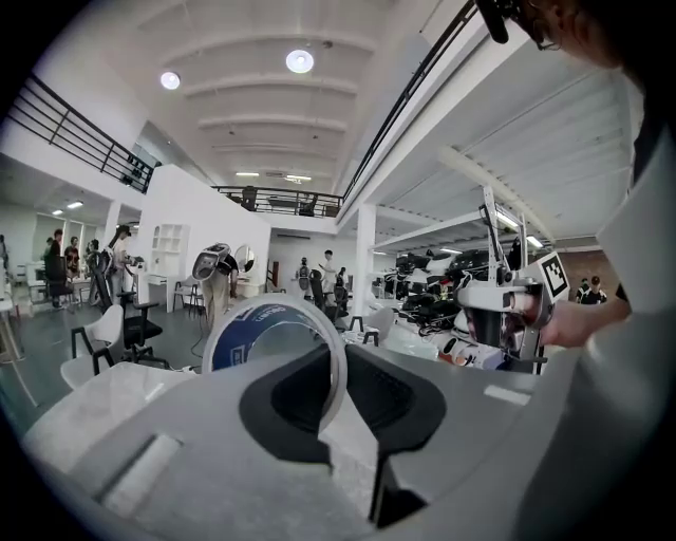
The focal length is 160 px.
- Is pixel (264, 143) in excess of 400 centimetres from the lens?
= yes
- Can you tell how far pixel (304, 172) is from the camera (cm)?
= 755.7
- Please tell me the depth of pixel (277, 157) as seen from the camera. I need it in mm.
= 6434
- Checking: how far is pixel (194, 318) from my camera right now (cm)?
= 248.8
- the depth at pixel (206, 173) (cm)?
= 531.5
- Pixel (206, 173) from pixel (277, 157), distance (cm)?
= 335.6
